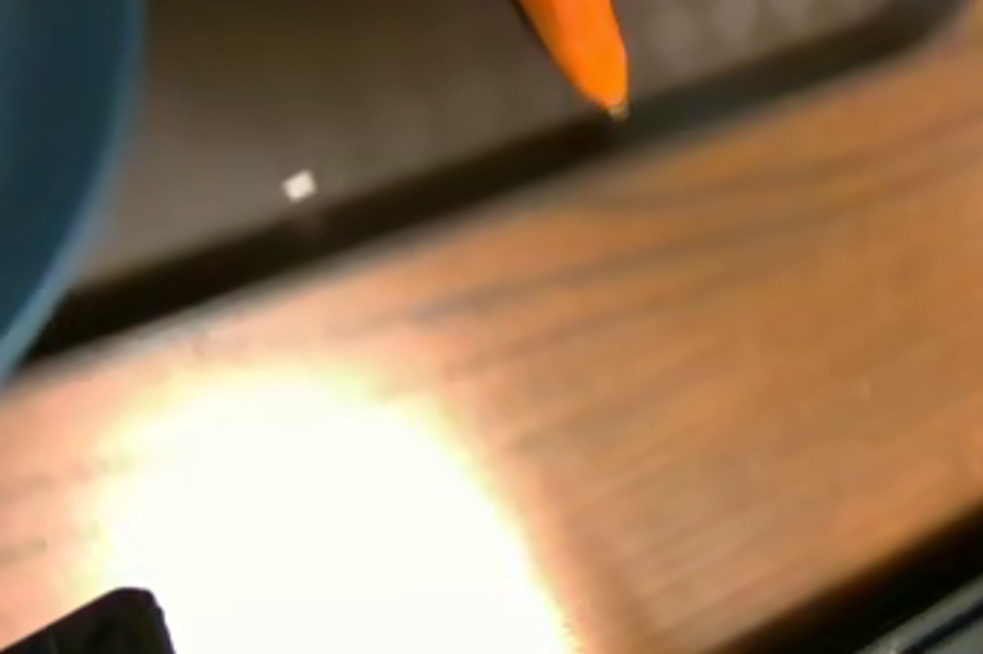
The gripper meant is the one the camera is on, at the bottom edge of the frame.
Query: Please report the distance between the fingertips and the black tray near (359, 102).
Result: 14.5 cm
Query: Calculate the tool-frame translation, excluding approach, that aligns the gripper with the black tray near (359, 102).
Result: left: 5.4 cm, up: 2.1 cm
